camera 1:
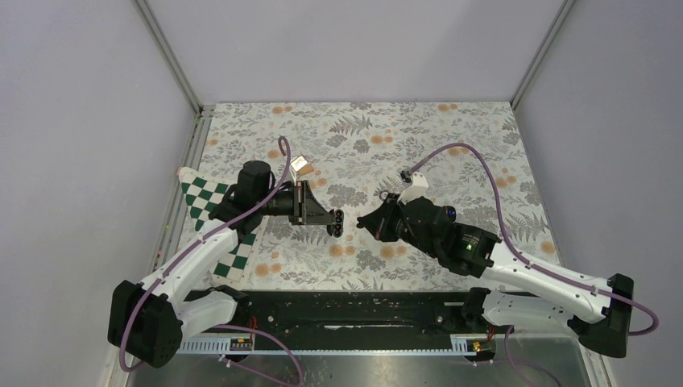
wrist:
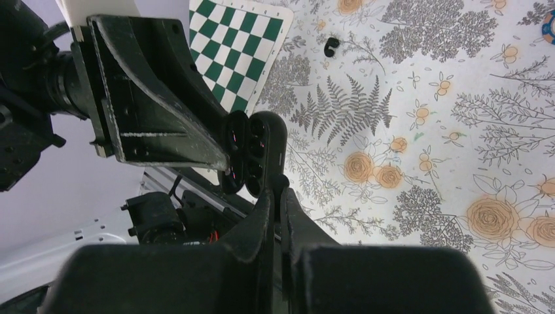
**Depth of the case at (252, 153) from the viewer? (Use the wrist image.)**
202 mm.

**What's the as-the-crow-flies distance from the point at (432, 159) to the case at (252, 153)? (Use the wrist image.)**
215 mm.

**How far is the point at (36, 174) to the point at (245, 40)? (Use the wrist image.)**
502 mm.

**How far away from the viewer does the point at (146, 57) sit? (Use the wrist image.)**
209 mm.

